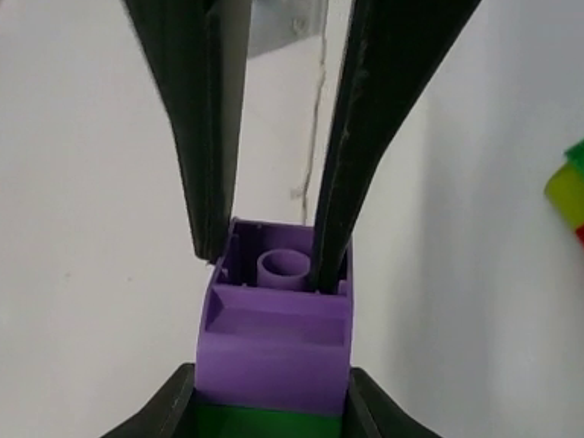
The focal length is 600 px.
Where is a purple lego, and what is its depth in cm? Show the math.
Position in the image: (274, 338)
Edge pixels: (202, 309), (350, 324)
Size in the image = √((350 − 202)² + (324 − 309)²) = 149 px
Actual size ≈ 3.1 cm
Distance = focal length × actual size ÷ size in the image = 600 × 3.1 ÷ 149 = 12.5 cm
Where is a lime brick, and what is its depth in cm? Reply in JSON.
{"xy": [568, 192], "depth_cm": 28.1}
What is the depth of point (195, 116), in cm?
10.6
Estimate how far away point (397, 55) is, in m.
0.09
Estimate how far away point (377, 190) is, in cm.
36.5
